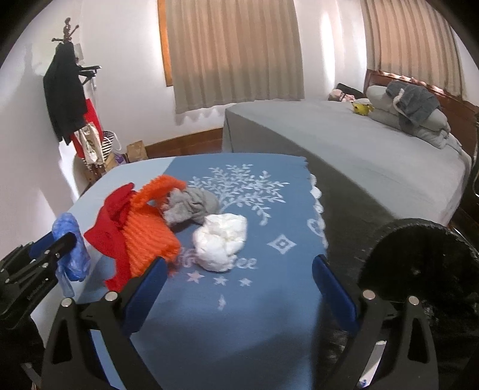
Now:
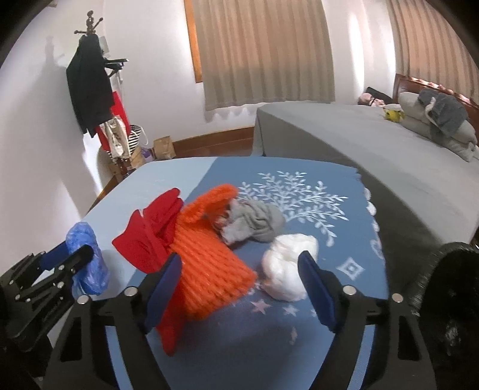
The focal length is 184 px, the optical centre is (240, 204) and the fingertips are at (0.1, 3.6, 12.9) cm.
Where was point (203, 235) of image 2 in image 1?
[149, 218]
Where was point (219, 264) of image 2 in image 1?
[154, 237]
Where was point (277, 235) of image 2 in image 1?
[208, 215]
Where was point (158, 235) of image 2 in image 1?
[113, 218]
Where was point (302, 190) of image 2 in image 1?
[246, 180]
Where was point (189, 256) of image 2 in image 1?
[135, 233]
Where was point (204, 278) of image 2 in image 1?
[142, 247]
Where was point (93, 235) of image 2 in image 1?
[76, 224]
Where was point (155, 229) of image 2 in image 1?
[110, 214]
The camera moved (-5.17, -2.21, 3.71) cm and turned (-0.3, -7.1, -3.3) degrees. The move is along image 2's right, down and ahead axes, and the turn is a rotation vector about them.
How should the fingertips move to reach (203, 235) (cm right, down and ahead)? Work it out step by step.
In image 1: (149, 218)
Lens distortion: too large to triangulate
Depth by eye ≈ 18.6 cm
Right of the camera = (x - centre x) × depth / focal length = (203 - 240) × 18.6 / 184 = -3.7 cm
Down from the camera = (y - centre y) × depth / focal length = (235 - 204) × 18.6 / 184 = 3.1 cm
Offset = (right, down, depth) - fingertips = (-3.7, 3.1, 18.6) - (0.1, 3.6, 12.9) = (-3.8, -0.5, 5.7) cm
Between the fingers? no
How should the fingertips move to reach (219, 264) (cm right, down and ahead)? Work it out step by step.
In image 1: (154, 237)
Lens distortion: too large to triangulate
Depth by eye ≈ 14.7 cm
Right of the camera ≈ -1.8 cm
Down from the camera ≈ 5.0 cm
Offset = (right, down, depth) - fingertips = (-1.8, 5.0, 14.7) - (0.1, 3.6, 12.9) = (-1.9, 1.4, 1.8) cm
Between the fingers? maybe
